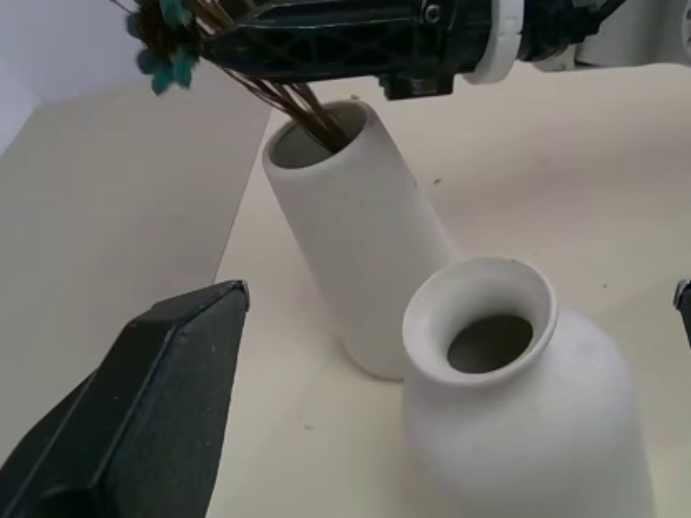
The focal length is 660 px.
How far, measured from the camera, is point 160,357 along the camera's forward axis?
0.247ft

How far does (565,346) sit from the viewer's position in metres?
0.187

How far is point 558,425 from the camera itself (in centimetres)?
18.0

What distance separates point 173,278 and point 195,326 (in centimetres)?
43.4

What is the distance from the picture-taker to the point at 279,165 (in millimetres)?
292

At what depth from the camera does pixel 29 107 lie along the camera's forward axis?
2.784 ft

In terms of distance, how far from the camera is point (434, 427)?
19.3cm

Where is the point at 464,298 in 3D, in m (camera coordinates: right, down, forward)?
(0.037, 0.012, 0.202)

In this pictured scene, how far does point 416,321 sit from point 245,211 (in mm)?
349

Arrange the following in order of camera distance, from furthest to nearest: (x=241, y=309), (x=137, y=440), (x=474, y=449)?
1. (x=474, y=449)
2. (x=241, y=309)
3. (x=137, y=440)

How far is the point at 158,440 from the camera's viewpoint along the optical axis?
0.237ft

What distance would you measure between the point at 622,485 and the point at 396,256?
13.7 cm

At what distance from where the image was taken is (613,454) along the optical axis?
0.631ft

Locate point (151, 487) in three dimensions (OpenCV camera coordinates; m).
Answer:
(-0.020, 0.024, 0.071)

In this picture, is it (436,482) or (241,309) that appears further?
(436,482)

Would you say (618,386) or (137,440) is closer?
(137,440)

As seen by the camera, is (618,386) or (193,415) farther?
(618,386)

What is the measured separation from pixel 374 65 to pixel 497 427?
0.439 ft

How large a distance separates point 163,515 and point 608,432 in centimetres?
15.2

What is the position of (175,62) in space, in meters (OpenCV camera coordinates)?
(-0.060, -0.070, 0.238)

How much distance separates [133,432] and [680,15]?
0.265 metres

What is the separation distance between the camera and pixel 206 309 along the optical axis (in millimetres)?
88

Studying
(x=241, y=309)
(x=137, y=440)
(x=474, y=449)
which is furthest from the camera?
(x=474, y=449)
